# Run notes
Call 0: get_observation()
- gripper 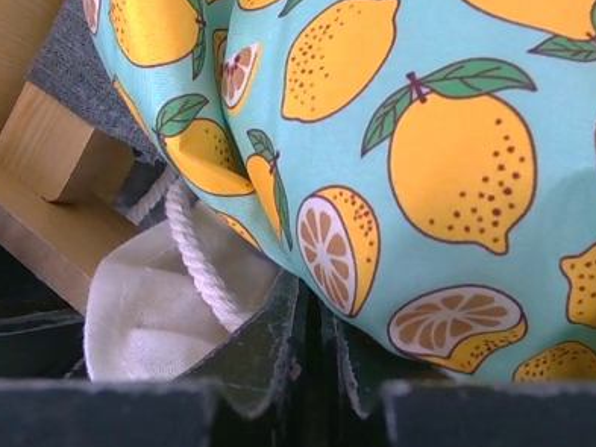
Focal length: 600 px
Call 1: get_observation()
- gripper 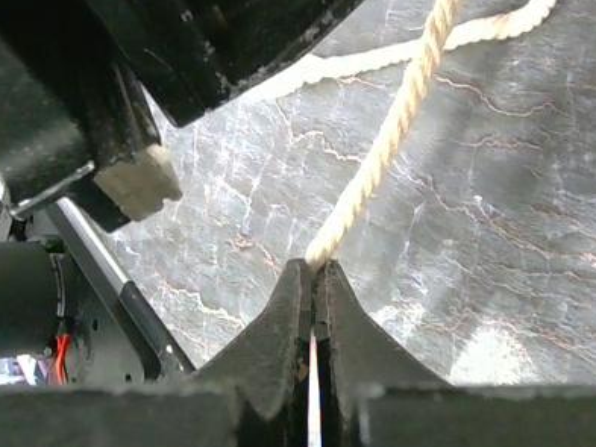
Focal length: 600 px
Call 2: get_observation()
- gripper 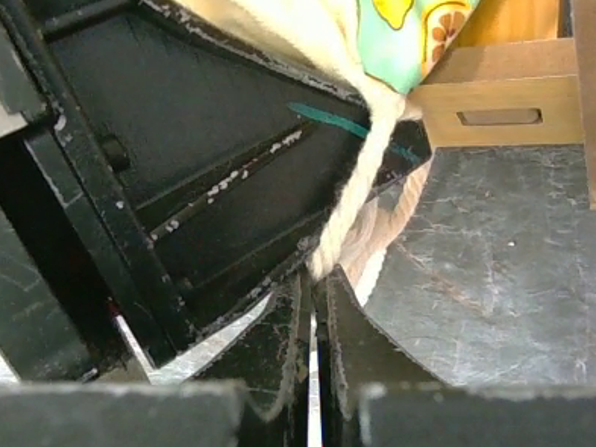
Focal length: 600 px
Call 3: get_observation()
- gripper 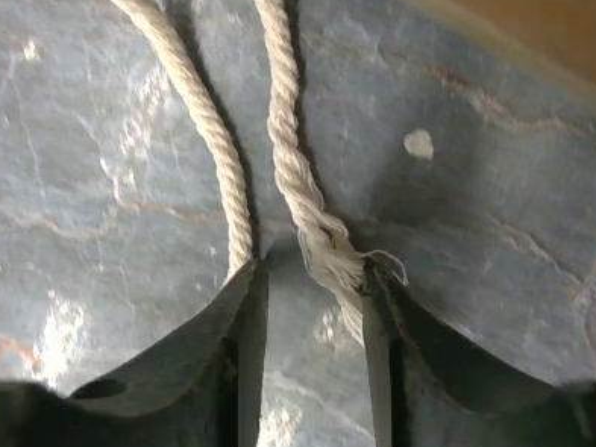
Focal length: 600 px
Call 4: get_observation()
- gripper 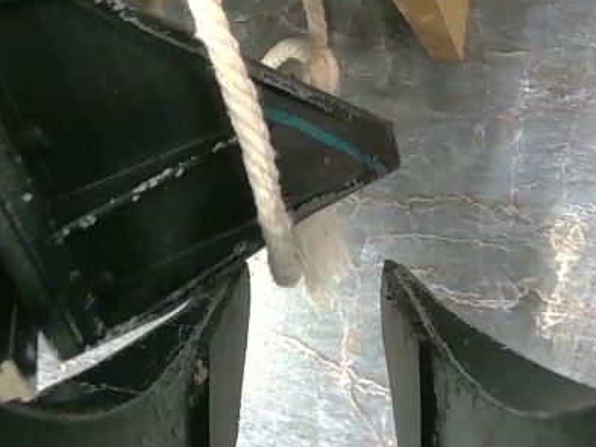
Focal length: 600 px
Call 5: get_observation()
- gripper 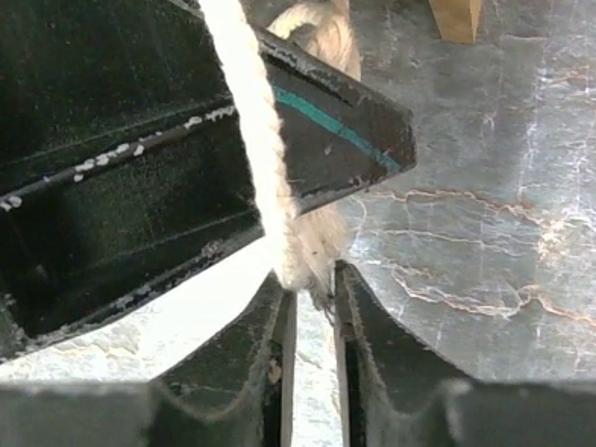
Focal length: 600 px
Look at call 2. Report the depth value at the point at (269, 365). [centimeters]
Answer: Its depth is about 9 cm.
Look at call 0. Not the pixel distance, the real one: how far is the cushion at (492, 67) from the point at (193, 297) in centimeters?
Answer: Straight line: 10 cm.
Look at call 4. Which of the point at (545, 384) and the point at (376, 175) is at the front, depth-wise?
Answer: Closer: the point at (545, 384)
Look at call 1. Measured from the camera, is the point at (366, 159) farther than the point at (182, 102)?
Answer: Yes.
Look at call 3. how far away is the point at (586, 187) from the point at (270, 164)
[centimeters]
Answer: ~8 cm
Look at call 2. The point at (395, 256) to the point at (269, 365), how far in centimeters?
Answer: They're about 16 cm apart.
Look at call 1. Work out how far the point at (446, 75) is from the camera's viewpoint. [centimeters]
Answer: The point at (446, 75) sits about 18 cm away.
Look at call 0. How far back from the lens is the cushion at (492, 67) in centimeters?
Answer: I'd say 9 cm.
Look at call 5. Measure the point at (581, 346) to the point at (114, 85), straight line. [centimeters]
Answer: Best guess: 15 cm.
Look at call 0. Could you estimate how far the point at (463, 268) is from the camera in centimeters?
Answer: About 9 cm from the camera.
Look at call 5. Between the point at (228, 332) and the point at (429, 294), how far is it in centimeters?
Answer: ~10 cm
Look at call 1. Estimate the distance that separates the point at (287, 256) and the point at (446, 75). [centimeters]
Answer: Best guess: 9 cm.
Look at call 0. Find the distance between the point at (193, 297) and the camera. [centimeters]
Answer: That's 15 cm.
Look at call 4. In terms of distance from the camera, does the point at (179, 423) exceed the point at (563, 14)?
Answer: No.
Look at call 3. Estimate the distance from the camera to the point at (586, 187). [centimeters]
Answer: 14 cm or so.
